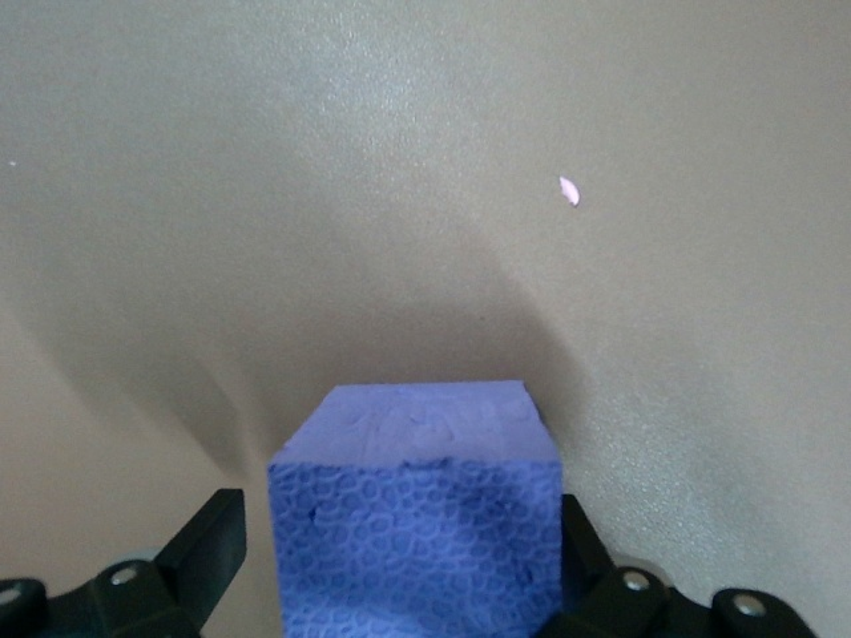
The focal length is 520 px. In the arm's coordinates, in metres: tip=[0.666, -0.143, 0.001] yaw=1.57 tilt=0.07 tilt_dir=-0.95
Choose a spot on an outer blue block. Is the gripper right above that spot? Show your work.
Outer blue block: at (415, 495)
Spot straight below the gripper: (399, 512)
Gap right in the picture: about 0.012 m
Gap up in the picture: about 0.036 m
Picture right, in the arm's axes = (cos(yaw), sin(yaw)) = (cos(1.57), sin(1.57)) = (0.001, 1.000)
Picture up, in the arm's axes = (-sin(yaw), cos(yaw)) = (-1.000, 0.001)
Move = gap right * picture right + gap up * picture up = 0.012 * (0.001, 1.000) + 0.036 * (-1.000, 0.001) = (-0.036, 0.012) m
Target = tip + move = (0.666, -0.143) + (-0.036, 0.012) = (0.630, -0.131) m
Length of the move = sqrt((-0.036)^2 + 0.012^2) = 0.038 m
Lined up (within 0.02 m)? 0.038 >= 0.02, so no
